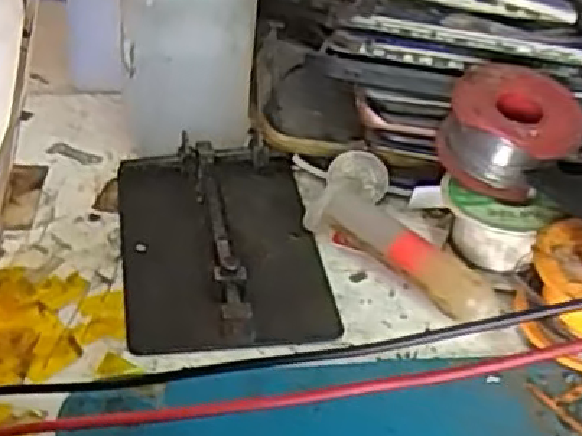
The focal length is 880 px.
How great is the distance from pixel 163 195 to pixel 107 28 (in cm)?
13.2

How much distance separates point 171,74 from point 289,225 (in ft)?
0.278

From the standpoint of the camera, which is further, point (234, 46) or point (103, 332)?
point (234, 46)

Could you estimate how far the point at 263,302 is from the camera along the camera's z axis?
1.072 ft

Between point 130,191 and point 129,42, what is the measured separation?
6.8 centimetres

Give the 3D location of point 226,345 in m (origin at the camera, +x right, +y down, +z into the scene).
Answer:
(-0.023, 0.046, 0.314)

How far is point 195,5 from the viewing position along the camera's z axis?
1.214 ft

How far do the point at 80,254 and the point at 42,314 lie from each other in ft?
0.123

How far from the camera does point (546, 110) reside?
357mm

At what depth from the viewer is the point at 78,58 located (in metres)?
0.501

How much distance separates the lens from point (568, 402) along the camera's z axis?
30.8 centimetres

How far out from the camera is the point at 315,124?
0.410 meters

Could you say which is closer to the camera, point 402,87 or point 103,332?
point 103,332

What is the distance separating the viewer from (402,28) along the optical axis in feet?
1.298

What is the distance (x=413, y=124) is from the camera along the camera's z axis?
1.265 feet

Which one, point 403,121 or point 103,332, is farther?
point 403,121

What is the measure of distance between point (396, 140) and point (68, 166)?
15.0 cm

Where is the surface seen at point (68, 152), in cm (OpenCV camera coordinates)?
(-10.5, -3.1, 41.0)

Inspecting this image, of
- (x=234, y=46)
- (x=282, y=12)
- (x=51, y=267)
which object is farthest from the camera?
(x=282, y=12)

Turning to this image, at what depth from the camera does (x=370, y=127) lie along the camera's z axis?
387mm

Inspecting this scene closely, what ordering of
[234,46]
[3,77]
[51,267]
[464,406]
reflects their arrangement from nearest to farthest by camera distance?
[464,406] < [51,267] < [234,46] < [3,77]

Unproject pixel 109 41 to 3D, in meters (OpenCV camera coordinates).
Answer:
(-0.100, -0.097, 0.478)

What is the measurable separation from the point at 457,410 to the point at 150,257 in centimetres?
13.5
